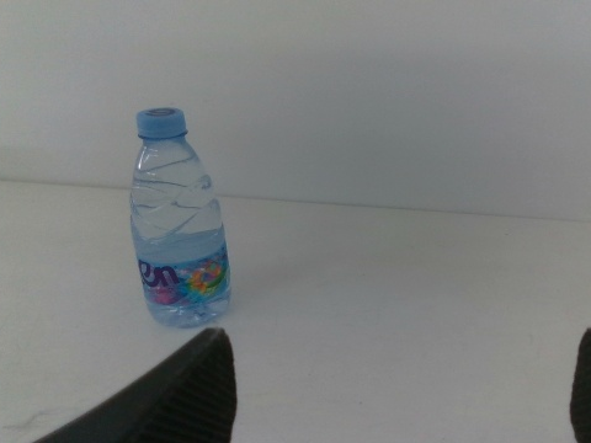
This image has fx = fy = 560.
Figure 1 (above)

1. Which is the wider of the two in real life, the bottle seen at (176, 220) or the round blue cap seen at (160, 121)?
The bottle
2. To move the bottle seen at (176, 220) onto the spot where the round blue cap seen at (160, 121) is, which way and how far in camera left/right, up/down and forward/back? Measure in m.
Left by 0.004 m, up by 0.068 m, back by 0.019 m
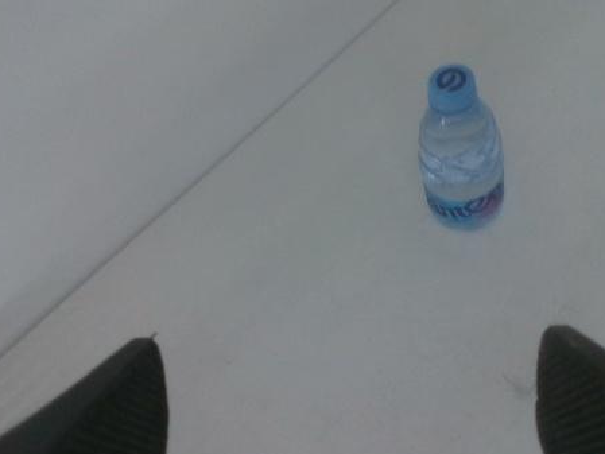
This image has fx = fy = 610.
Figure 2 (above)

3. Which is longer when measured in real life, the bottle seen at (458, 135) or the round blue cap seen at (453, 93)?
The bottle
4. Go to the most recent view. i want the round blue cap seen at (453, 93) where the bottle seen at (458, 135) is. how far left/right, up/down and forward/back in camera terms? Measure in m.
Right by 0.007 m, down by 0.025 m, forward by 0.018 m
